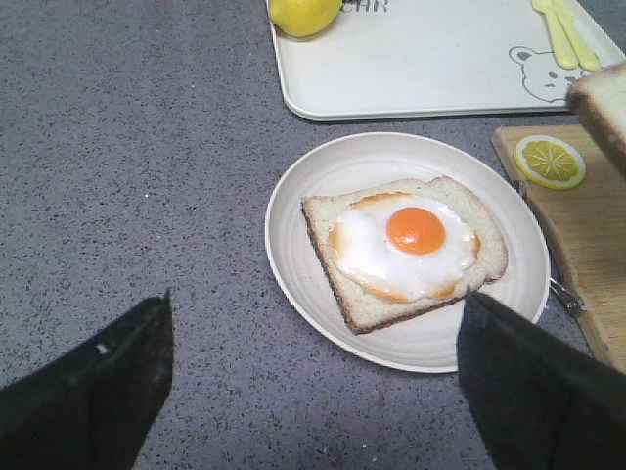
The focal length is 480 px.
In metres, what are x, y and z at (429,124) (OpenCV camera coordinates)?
(0.108, -0.082, 0.447)

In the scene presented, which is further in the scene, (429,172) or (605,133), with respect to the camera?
(429,172)

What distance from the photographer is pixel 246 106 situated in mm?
440

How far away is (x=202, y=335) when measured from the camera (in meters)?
0.306

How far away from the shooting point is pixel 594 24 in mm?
555

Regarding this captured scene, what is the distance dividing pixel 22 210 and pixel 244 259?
16.5 centimetres

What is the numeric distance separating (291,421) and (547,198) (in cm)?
25.9

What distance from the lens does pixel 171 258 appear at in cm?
33.7

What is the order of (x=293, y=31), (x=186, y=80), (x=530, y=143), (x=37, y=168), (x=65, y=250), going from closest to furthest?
(x=65, y=250), (x=37, y=168), (x=530, y=143), (x=186, y=80), (x=293, y=31)

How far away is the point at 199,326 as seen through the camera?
0.310 m

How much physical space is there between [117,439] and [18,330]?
265 millimetres

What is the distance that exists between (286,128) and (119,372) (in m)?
0.362

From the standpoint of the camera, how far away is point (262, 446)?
27.1 centimetres

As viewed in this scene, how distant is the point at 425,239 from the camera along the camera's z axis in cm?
33.3

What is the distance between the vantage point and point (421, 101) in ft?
1.514

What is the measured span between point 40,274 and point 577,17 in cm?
61.6

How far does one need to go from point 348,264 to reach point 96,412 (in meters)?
0.252

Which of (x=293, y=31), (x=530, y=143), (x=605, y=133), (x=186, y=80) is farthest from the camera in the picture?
(x=293, y=31)

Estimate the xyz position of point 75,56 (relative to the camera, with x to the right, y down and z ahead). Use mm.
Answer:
(-227, -150, 462)

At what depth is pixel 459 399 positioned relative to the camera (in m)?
0.297

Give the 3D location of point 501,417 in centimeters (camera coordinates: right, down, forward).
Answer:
(3.4, 3.7, 8.8)

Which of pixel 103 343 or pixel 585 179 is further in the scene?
pixel 585 179
